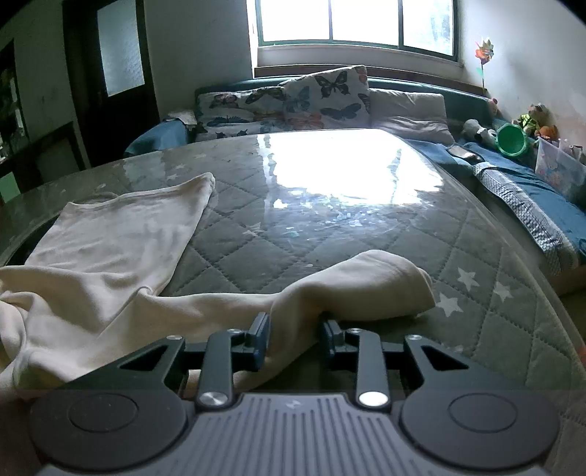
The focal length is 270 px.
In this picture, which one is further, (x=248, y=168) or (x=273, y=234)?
(x=248, y=168)

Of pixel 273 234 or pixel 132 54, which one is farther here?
pixel 132 54

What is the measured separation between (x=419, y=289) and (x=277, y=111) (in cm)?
169.9

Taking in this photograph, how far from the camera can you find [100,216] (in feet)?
1.044

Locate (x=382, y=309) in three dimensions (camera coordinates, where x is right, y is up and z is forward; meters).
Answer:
(0.052, -0.032, 0.150)

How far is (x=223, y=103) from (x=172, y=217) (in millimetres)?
1599

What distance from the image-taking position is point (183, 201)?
316 millimetres

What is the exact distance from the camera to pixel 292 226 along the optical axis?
0.264 m

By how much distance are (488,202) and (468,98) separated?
106.4cm

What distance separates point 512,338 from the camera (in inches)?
5.76

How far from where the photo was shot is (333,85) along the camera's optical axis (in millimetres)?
1500

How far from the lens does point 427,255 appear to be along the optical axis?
0.222 metres

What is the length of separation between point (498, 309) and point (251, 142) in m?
0.475

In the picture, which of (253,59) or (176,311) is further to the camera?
(253,59)

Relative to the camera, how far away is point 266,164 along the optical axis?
39.1 centimetres

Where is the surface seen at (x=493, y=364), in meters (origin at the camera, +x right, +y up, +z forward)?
(0.134, -0.074, 0.135)

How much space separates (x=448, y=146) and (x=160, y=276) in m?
1.822

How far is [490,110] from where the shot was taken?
1.568m

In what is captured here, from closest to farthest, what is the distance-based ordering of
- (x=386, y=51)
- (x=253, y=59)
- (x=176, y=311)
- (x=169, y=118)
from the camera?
(x=176, y=311)
(x=169, y=118)
(x=253, y=59)
(x=386, y=51)

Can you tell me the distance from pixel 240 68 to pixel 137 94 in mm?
957

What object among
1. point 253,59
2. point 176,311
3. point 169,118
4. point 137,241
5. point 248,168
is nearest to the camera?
point 176,311

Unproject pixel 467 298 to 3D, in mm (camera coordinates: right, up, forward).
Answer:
(137, -35, 181)

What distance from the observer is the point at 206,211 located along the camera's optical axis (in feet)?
0.976
